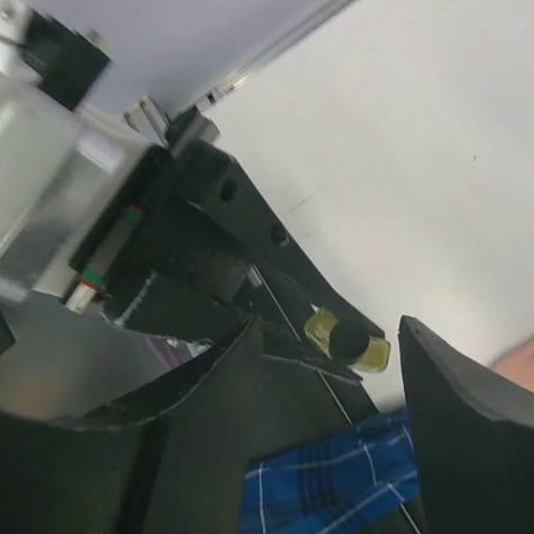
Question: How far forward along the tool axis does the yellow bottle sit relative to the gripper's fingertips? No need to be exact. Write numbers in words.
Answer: two centimetres

